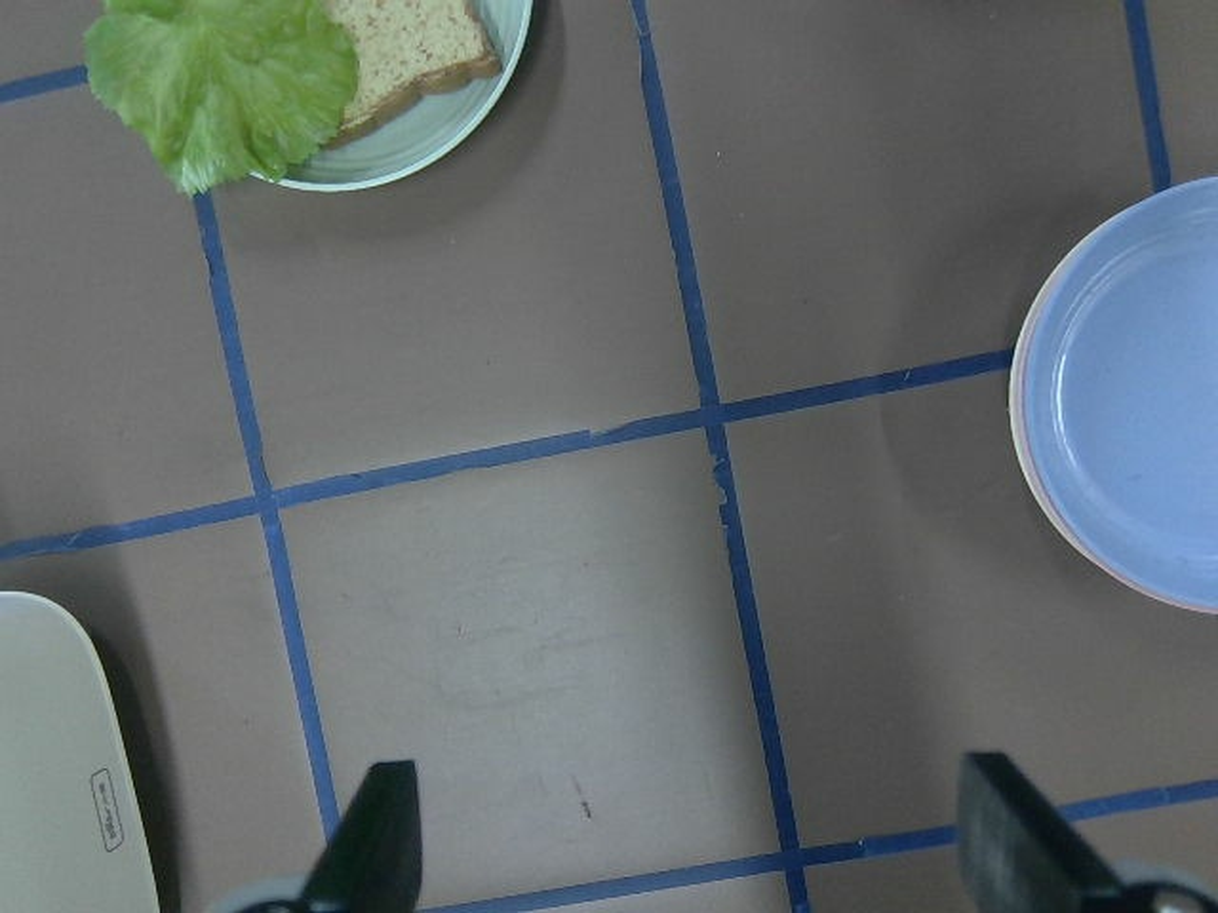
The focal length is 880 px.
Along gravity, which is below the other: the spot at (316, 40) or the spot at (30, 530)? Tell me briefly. The spot at (30, 530) is lower.
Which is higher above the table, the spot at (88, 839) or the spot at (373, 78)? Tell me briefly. The spot at (88, 839) is higher.
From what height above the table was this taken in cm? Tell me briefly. The camera is at 46.1 centimeters.
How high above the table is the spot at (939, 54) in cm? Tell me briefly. It's 0.0 centimeters up.
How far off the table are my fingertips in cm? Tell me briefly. I'd estimate 30.4 centimeters.
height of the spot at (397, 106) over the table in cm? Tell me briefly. It's 1.5 centimeters up.
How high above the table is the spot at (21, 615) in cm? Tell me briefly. Its height is 3.5 centimeters.
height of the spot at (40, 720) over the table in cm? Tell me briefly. It's 6.1 centimeters up.
